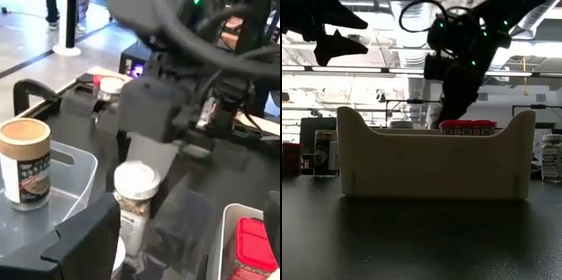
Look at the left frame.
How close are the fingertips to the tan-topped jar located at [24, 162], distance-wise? 29.1 cm.
